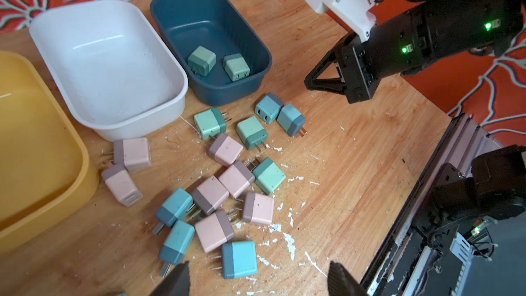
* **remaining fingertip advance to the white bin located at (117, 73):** 13 in
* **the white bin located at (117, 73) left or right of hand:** Left
